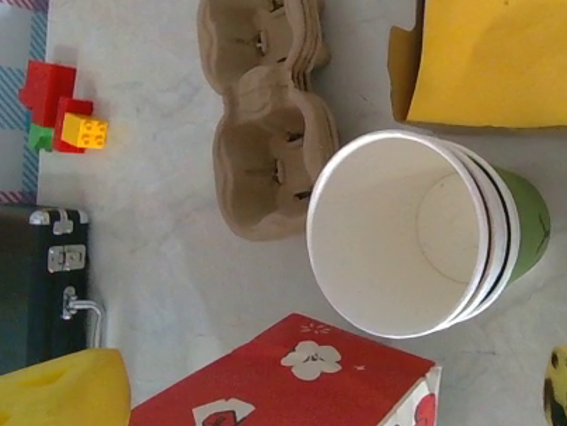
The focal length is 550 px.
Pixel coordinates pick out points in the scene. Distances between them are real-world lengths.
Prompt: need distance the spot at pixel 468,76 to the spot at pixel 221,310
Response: 31.2 centimeters

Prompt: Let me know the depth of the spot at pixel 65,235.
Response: 63.8 centimeters

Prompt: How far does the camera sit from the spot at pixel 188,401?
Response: 28.5 centimeters

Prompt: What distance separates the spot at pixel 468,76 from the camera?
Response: 31.9 centimeters

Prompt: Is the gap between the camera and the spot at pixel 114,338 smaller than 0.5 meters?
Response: no

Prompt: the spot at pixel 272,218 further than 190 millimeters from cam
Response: yes

